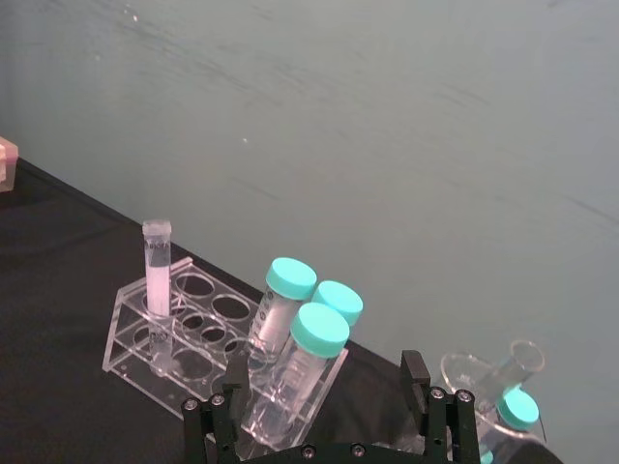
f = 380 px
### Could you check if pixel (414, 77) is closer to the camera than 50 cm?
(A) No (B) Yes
(A) No

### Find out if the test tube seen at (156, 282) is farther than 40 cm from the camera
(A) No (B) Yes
(A) No

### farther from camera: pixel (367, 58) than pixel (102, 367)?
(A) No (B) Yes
(B) Yes

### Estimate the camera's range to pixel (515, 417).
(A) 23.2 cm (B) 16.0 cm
(A) 23.2 cm

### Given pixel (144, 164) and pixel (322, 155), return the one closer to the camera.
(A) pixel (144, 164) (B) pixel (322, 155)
(B) pixel (322, 155)

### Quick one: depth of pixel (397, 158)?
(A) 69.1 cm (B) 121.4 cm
(A) 69.1 cm

